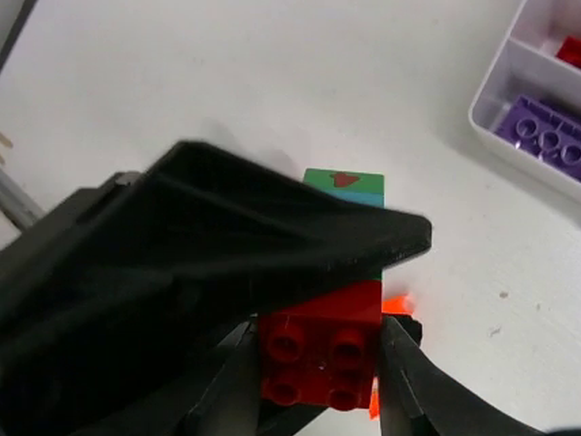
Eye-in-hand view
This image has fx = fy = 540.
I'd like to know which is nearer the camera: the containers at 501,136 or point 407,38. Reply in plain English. Of point 407,38 and the containers at 501,136, the one nearer the lens is the containers at 501,136.
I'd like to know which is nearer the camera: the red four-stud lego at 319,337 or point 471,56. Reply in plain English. Of point 471,56 and the red four-stud lego at 319,337, the one nearer the lens is the red four-stud lego at 319,337.
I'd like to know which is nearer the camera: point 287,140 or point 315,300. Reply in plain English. Of point 315,300 and point 287,140, the one nearer the lens is point 315,300.
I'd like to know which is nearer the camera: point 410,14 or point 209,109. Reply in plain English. Of point 209,109 and point 410,14, the one nearer the lens is point 410,14.
